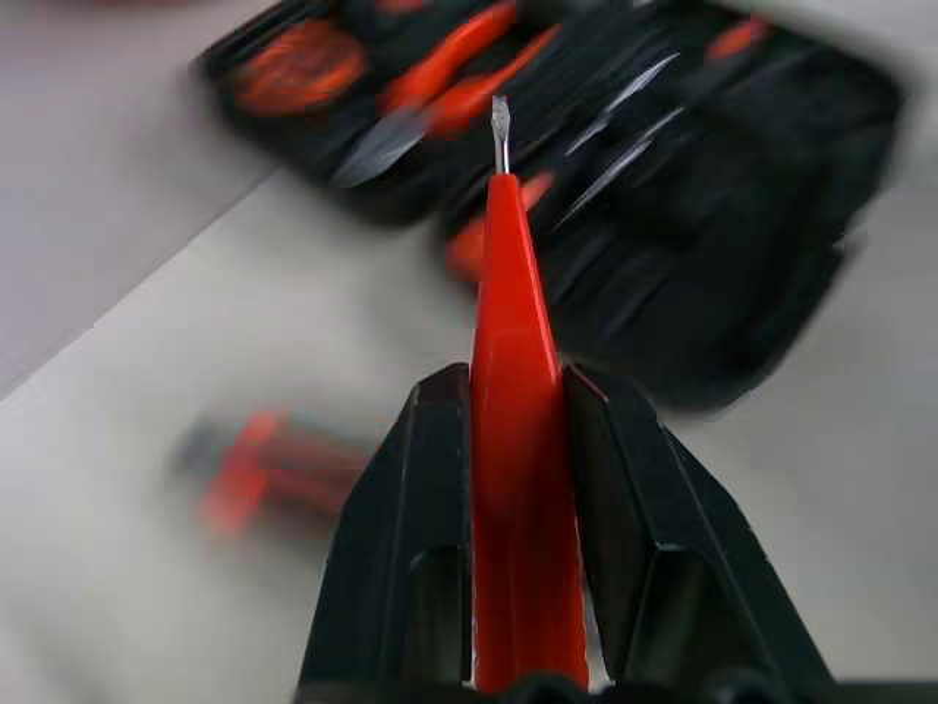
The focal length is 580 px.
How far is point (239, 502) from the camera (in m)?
0.176
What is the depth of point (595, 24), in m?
0.279
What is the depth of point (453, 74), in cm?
25.5
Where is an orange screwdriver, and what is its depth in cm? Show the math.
Location: (513, 442)
Edge pixels: (471, 395), (564, 392)
Size in pixels = sqrt((564 - 471)^2 + (395 - 392)^2) = 93 px
Physical size: about 1.4 cm
Distance = focal length * physical size / size in pixels = 580 * 1.4 / 93 = 8.7 cm
